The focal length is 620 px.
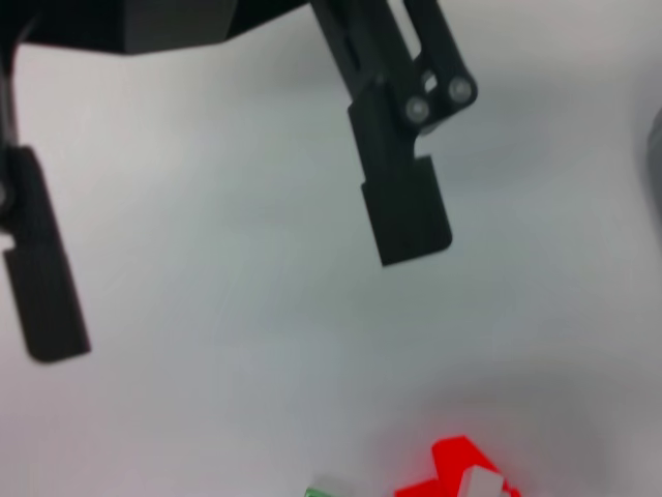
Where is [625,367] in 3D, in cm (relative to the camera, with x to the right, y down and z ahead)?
(10.6, 4.3, 23.4)

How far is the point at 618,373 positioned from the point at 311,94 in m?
0.169

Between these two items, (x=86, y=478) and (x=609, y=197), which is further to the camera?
(x=609, y=197)

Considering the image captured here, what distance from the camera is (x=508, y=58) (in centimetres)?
28.7

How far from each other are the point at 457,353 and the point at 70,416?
0.143m

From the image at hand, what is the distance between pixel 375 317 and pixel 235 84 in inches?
4.87

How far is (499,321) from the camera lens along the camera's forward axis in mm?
241

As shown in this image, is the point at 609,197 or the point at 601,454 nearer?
the point at 601,454

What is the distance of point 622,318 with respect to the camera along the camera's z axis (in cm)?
24.1

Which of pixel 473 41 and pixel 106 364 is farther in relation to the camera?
pixel 473 41

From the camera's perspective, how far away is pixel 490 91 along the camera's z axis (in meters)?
0.280

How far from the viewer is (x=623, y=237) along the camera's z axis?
0.254 m

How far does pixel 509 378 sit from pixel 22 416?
177 millimetres

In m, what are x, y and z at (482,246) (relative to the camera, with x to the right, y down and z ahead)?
(0.058, -0.002, 0.252)

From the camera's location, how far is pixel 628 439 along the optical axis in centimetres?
22.4

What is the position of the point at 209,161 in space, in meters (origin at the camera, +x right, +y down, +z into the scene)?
(-0.054, -0.038, 0.267)

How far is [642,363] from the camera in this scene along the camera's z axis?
0.768 feet

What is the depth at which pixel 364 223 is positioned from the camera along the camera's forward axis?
256 millimetres

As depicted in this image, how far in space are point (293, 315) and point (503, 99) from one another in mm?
134

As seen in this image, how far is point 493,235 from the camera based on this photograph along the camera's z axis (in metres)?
0.254

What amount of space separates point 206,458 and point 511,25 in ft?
0.755
